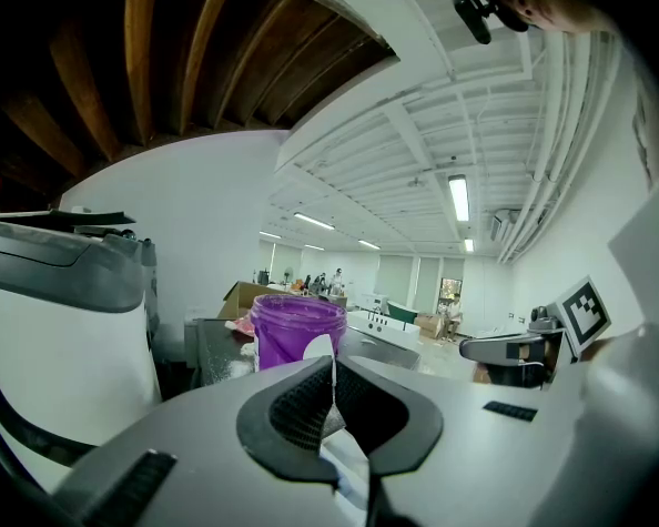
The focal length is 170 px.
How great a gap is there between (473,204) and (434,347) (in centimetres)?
314.6

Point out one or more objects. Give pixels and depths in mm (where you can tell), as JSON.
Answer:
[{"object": "white spoon", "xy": [321, 350]}, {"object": "purple tub", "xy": [298, 330], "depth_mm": 208}]

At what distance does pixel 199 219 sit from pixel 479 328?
6.018 metres

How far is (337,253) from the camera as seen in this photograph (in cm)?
535.2

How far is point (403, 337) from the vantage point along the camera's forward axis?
2.602 m

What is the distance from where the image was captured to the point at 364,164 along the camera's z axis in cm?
213.2

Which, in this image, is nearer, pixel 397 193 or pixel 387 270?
pixel 397 193

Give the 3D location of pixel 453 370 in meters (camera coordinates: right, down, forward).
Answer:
(2.207, 1.870, 2.235)

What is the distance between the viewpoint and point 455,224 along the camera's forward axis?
2.851 m

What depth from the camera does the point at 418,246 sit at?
4618 millimetres

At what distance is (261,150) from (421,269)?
16.392 ft

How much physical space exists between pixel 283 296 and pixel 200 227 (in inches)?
49.15

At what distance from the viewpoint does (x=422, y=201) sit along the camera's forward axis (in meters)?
2.660

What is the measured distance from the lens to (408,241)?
15.141ft

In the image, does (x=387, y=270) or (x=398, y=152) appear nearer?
(x=398, y=152)

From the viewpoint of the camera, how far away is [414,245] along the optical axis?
4.654 metres

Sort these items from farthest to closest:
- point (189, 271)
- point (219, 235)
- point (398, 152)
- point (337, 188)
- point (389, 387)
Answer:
point (337, 188) → point (398, 152) → point (219, 235) → point (189, 271) → point (389, 387)

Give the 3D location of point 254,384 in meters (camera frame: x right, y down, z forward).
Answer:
(-0.036, 0.058, 0.065)
